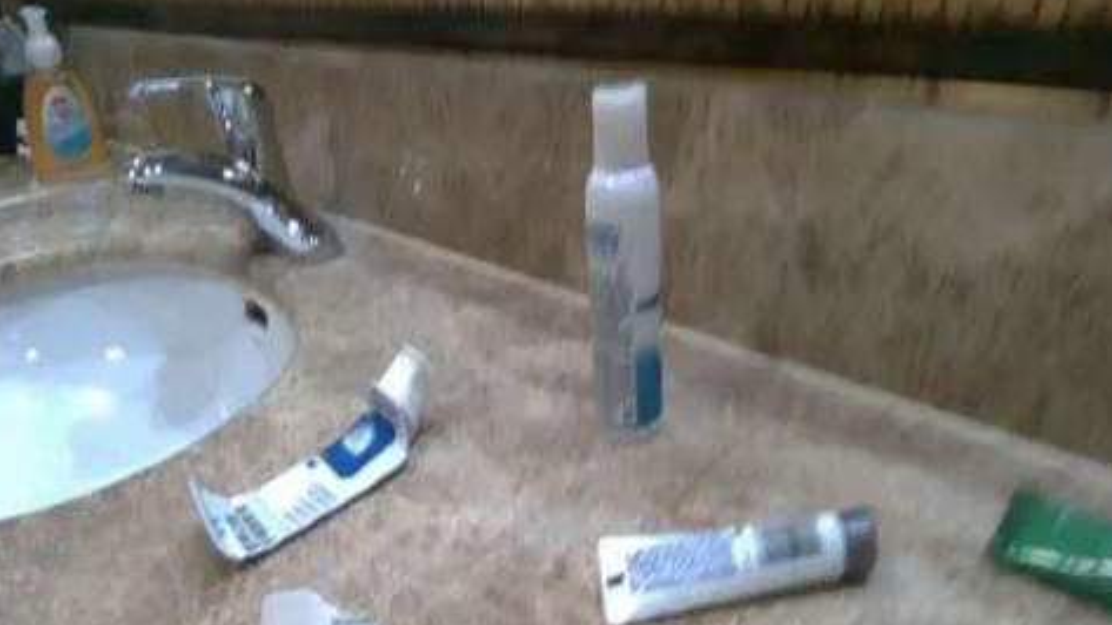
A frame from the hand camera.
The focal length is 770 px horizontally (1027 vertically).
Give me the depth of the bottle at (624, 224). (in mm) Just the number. 383
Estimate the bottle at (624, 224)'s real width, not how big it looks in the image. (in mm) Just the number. 36
